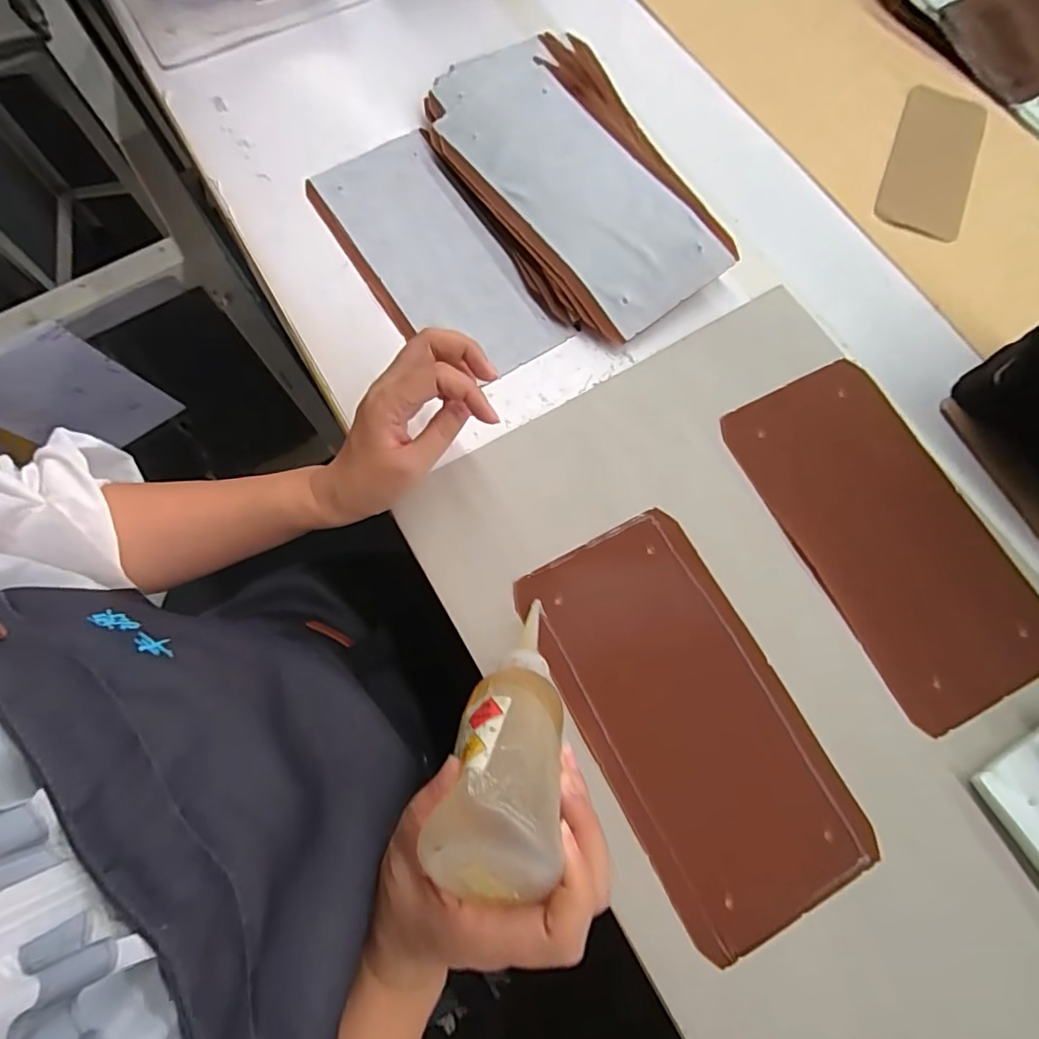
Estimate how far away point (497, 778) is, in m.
0.26
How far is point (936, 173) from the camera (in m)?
0.49
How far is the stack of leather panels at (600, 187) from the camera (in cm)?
47.7
